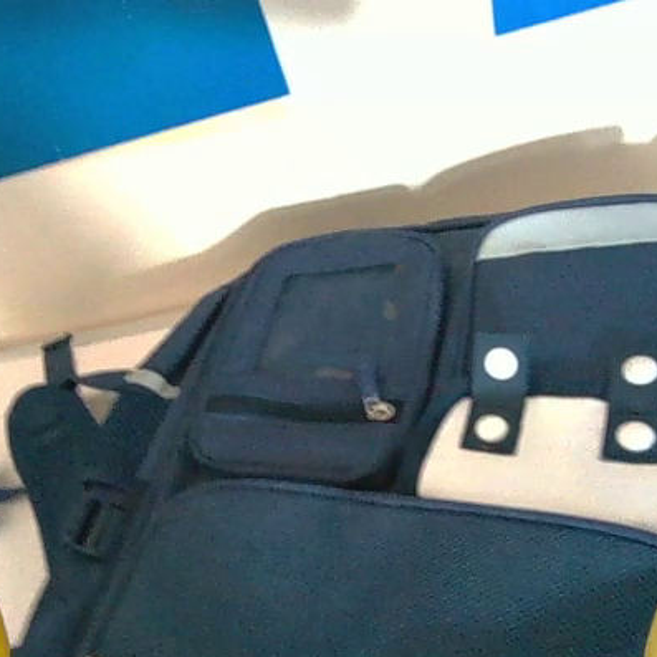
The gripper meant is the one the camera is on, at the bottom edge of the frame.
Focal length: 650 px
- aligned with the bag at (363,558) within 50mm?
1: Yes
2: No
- 2
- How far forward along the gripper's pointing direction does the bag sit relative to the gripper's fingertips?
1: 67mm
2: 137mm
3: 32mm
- 2
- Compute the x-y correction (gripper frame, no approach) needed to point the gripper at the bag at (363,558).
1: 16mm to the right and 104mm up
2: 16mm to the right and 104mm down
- 2
